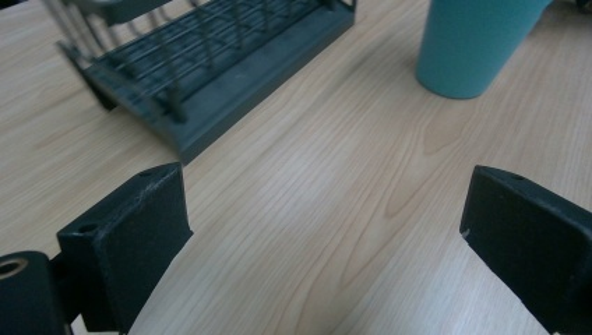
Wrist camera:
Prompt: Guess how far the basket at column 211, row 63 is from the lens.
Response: 9 inches

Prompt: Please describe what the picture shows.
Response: The picture shows a dark rack and a teal tapered container on a light wood-grain surface, with two black gripper fingers in the foreground.

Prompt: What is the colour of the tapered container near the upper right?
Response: Teal

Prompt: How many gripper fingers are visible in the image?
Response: Two gripper fingers are visible.

